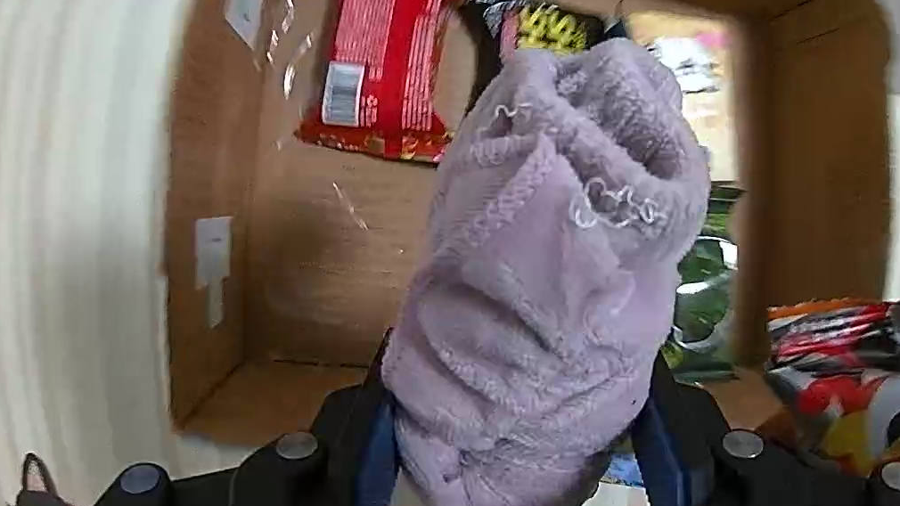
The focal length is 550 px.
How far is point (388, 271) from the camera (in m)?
0.296
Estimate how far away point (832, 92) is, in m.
0.301
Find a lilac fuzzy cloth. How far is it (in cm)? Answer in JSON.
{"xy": [573, 181], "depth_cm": 7.9}
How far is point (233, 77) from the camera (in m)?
0.229
